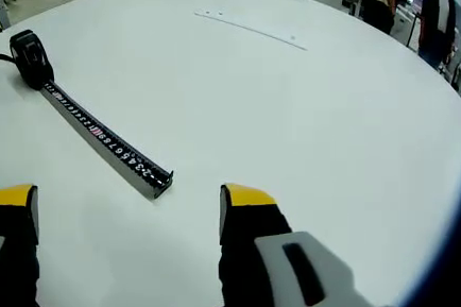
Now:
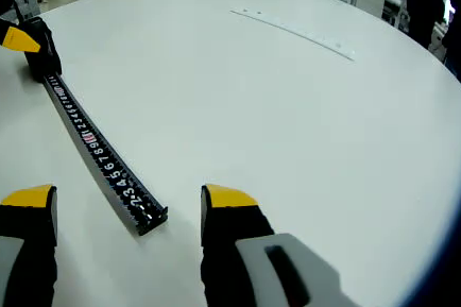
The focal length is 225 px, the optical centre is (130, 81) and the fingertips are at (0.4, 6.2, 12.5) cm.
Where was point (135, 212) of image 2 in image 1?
[149, 180]
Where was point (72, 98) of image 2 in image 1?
[71, 100]
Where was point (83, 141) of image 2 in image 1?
[92, 135]
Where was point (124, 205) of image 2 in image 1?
[139, 176]
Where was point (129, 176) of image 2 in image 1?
[137, 155]
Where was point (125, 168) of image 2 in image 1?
[133, 150]
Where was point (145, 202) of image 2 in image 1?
[154, 172]
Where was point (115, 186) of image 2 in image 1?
[128, 164]
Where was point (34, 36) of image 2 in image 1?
[27, 48]
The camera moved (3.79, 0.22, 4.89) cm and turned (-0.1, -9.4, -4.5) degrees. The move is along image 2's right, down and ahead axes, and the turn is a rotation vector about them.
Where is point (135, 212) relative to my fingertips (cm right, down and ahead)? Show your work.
In image 1: (149, 180)
Lens distortion: large, but it mostly cancels out here
With the camera's turn undone = (149, 180) rotated by (0.1, 9.4, 4.5) degrees = (179, 185)
Disparity in x = 179 - 135 = 44 px
Pixels from centre = 179 - 130 = 49 px
Depth = (focal length * move right - pixels from centre * move ahead) / disparity = (225 * 3.79 - 49 * 4.89) / 44 = (852.75 - 239.61) / 44 = 613.14 / 44 = 13.9 cm
Right of the camera ~ 0.3 cm
Down from the camera ~ 9.2 cm
From the fingertips = (right, down, depth) - fingertips = (0.3, 9.2, 13.9) - (0.4, 6.2, 12.5) = (-0.1, 3.0, 1.4) cm
Between the fingers? no
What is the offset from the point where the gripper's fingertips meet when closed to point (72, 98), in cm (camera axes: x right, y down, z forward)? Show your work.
In image 1: (71, 100)
Lens distortion: small
With the camera's turn undone = (71, 100) rotated by (0.1, 9.4, 4.5) degrees = (108, 96)
Disparity in x = 108 - 72 = 36 px
Pixels from centre = 108 - 130 = -22 px
Depth = (focal length * move right - pixels from centre * move ahead) / disparity = (225 * 3.79 - (-22) * 4.89) / 36 = (852.75 - (-107.58)) / 36 = 960.33 / 36 = 26.7 cm
Right of the camera = (x - centre x) * depth / focal length = (72 - 130) * 26.7 / 225 = -6.9 cm
Down from the camera = (y - centre y) * depth / focal length = (98 - 81) * 26.7 / 225 = 2.0 cm
From the fingertips = (right, down, depth) - fingertips = (-6.9, 2.0, 26.7) - (0.4, 6.2, 12.5) = (-7.3, -4.2, 14.2) cm
Between the fingers? no
